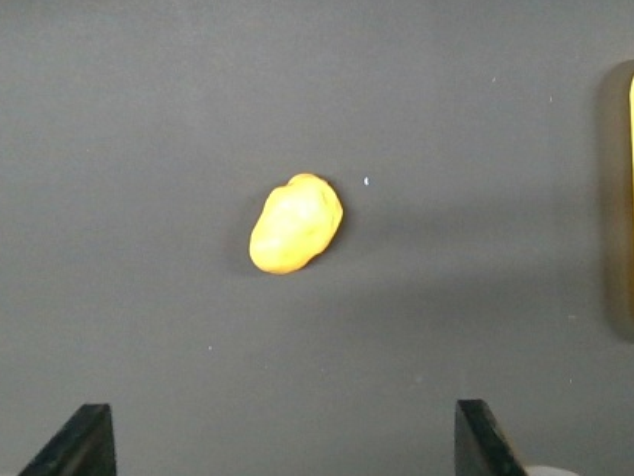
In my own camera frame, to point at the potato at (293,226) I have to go up.
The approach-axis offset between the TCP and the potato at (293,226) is 33.4 centimetres.
